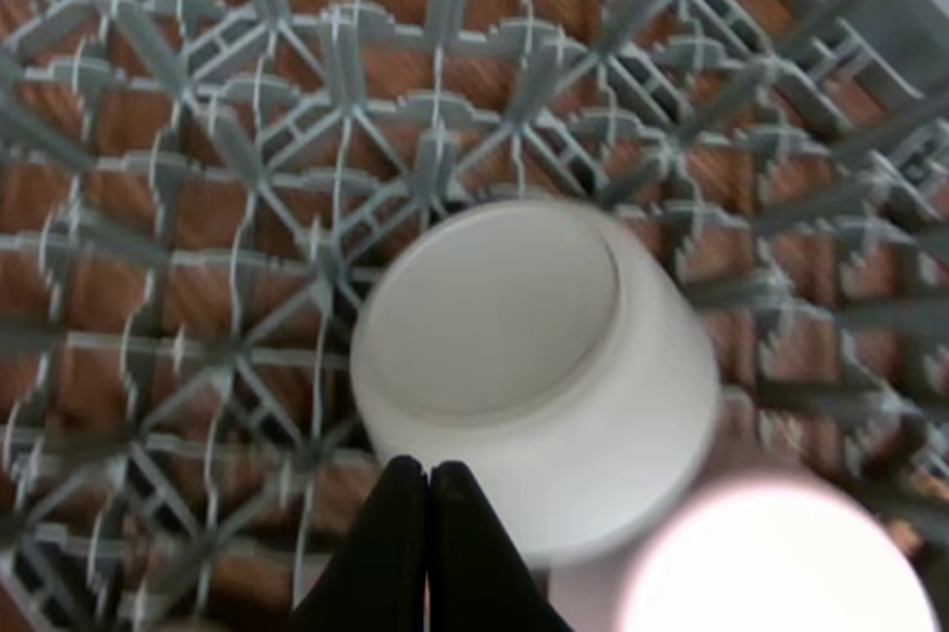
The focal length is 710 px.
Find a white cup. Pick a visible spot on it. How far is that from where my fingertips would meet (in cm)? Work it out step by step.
Where the fingertips would meet: pixel (422, 492), depth ≈ 9.5 cm
White cup: pixel (537, 370), depth ≈ 20.0 cm
Forward = object depth - fingertip depth = 20.0 - 9.5 = 10.5 cm
Right of the fingertips ≈ 3.2 cm
Down from the fingertips ≈ 0.3 cm
Distance = sqrt(forward^2 + right^2 + down^2) = sqrt(10.5^2 + 3.2^2 + 0.3^2) = 11.0 cm
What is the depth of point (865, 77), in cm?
31.6
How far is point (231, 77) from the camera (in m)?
0.304
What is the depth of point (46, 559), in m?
0.265
